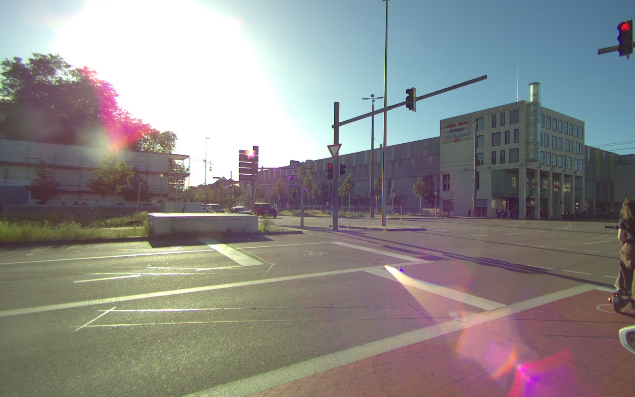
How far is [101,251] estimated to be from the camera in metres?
8.45

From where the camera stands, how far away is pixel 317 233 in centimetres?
1317

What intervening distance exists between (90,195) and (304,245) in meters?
42.3

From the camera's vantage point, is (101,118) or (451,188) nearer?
(101,118)

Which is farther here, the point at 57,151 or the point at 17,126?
the point at 17,126

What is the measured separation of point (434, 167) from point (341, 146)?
2538 inches

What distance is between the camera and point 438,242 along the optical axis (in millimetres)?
11589

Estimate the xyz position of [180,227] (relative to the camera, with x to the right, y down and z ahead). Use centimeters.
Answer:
(-518, 95, 1206)

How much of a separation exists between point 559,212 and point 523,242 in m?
63.6

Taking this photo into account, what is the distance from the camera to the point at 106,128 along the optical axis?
5325cm

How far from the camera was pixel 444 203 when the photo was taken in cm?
7265

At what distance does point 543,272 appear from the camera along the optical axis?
6.97 m

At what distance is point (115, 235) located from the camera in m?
10.8

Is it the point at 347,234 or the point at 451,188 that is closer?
the point at 347,234

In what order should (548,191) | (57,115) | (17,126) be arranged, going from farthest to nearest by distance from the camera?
1. (548,191)
2. (17,126)
3. (57,115)

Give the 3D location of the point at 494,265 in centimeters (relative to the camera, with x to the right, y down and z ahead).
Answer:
(414, 146, 772)

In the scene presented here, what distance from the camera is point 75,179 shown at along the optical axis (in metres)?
40.3

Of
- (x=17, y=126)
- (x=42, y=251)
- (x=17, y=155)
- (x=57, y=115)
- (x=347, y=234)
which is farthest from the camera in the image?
(x=17, y=126)

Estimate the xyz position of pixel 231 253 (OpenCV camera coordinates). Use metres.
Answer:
(-2.30, 1.32, 8.48)

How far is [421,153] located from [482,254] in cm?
7284

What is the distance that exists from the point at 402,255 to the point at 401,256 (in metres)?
0.26

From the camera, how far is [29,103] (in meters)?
44.7

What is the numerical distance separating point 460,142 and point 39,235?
238ft
